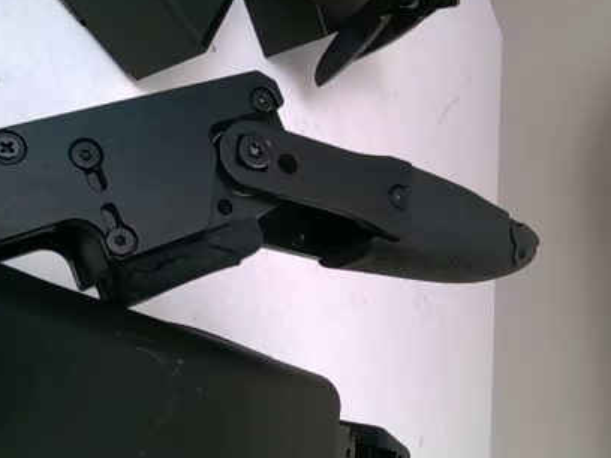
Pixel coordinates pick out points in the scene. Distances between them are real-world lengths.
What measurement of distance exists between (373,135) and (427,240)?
1.128 feet

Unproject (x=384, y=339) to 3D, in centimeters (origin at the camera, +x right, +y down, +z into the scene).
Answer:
(5.3, 7.5, 40.1)

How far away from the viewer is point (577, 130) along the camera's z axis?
2.417 feet

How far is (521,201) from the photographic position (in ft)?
2.343

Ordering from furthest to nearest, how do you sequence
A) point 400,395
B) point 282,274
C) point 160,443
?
point 400,395 → point 282,274 → point 160,443

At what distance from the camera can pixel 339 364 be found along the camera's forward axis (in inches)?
13.66

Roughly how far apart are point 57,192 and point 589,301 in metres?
0.623

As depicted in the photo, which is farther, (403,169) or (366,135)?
(366,135)

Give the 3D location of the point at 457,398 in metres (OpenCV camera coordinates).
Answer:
(0.131, 0.147, 0.511)

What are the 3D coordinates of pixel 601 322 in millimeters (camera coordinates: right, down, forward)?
(292, 92, 583)

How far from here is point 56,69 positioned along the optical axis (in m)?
0.203

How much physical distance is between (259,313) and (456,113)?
0.418 metres

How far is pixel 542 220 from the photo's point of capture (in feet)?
2.246

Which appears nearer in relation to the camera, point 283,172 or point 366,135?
point 283,172

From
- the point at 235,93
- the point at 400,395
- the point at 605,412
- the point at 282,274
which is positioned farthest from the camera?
the point at 605,412

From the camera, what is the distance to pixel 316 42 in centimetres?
37.0

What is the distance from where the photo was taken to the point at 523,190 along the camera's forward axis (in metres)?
0.722

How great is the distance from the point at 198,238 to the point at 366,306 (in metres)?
0.310

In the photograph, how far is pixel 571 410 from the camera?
0.551 meters

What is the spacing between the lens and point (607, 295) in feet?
1.956
